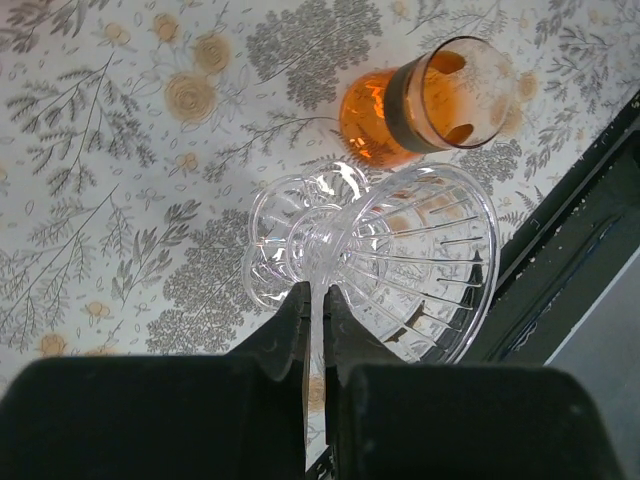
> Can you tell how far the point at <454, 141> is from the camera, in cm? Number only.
27.4
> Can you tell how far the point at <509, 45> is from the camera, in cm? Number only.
41.0
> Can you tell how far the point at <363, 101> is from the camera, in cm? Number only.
32.4
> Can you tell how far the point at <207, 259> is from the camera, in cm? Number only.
34.5
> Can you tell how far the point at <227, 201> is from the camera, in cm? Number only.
34.4
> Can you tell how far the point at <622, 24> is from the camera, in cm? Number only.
45.3
